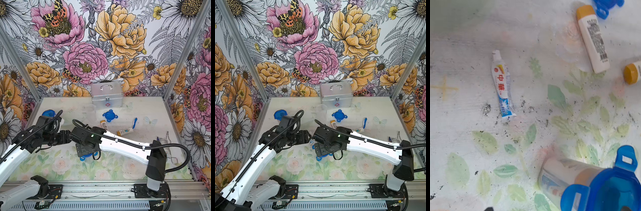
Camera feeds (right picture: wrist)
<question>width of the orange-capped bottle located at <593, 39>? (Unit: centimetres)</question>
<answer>~3.6 centimeters</answer>
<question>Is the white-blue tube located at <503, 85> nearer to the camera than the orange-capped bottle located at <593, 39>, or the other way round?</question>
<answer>The white-blue tube</answer>
